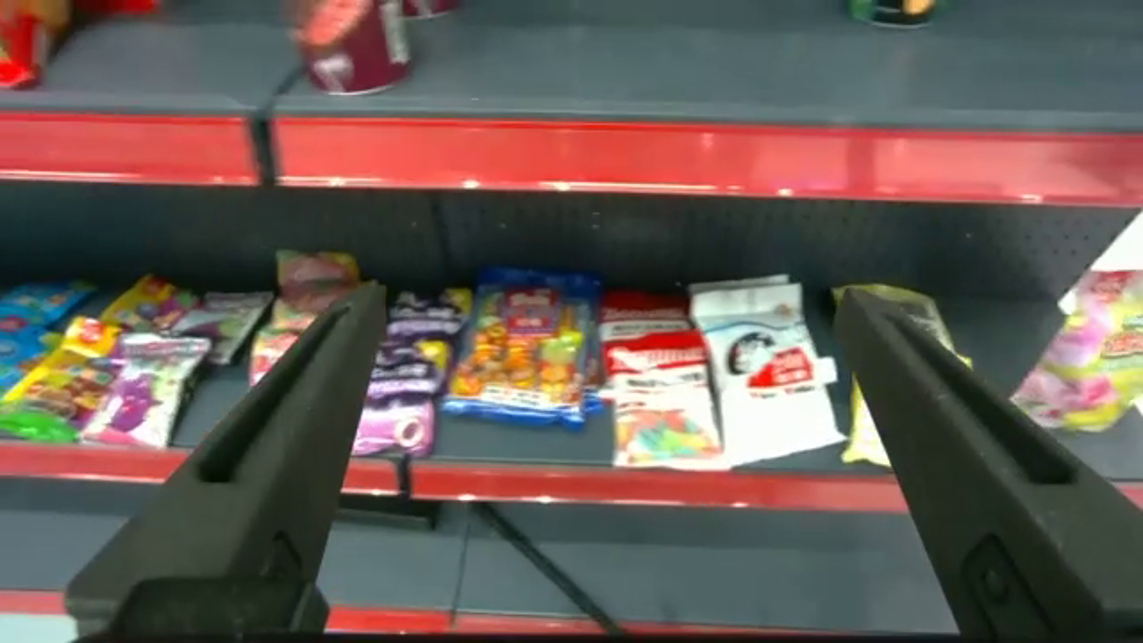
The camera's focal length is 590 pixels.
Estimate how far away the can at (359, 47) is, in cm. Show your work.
Real span: about 6.2 cm
Edge pixels: (300, 47), (408, 47)
Apparent span = 408 - 300 = 108 px
Distance from the camera = focal length * real span / apparent span = 590 * 6.2 / 108 = 33.9 cm
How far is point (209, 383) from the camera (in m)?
0.723
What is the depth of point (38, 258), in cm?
84.2
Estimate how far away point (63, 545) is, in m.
0.971
